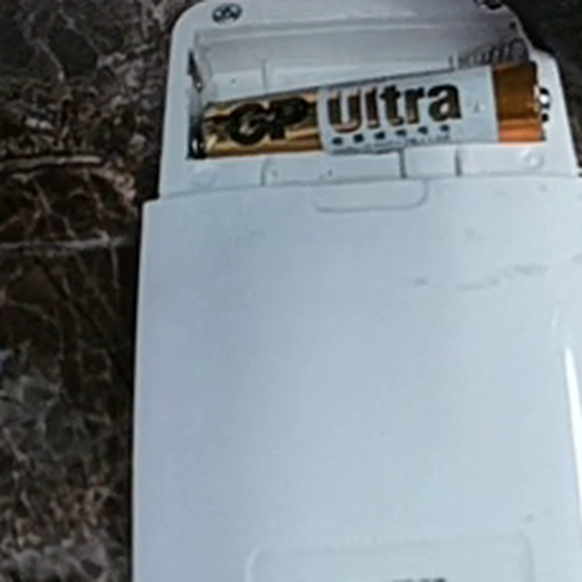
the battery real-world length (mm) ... 43
